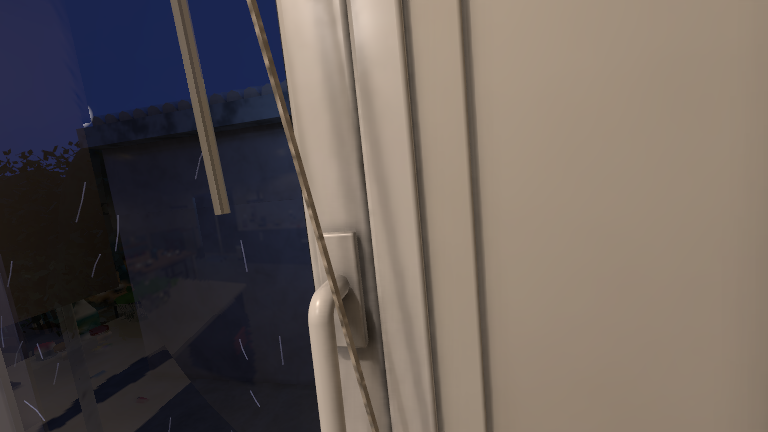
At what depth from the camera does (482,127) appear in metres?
0.142

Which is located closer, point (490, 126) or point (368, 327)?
point (490, 126)

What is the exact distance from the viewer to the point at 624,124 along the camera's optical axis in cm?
13.0

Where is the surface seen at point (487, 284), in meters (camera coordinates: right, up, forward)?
(0.055, -0.036, 0.153)

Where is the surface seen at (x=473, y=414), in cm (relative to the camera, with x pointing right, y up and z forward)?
(4.9, -10.9, 15.9)

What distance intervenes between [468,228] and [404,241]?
3.3cm

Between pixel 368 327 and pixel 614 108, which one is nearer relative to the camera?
pixel 614 108

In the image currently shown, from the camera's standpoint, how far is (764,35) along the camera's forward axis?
0.116 m

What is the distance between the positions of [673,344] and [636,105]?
0.115 meters

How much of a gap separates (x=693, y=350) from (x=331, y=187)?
19.8 cm

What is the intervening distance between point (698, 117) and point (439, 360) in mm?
164

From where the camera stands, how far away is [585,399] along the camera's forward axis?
0.151m

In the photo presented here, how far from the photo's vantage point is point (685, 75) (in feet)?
0.405

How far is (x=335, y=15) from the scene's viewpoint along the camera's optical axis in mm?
153

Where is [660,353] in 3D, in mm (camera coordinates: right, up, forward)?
(135, -67, 141)

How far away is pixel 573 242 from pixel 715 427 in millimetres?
113

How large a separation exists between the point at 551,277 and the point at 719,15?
12.8 centimetres

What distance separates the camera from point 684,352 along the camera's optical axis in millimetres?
139

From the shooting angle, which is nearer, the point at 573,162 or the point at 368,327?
the point at 573,162

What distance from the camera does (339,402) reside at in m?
0.142

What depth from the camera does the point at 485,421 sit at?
159 millimetres
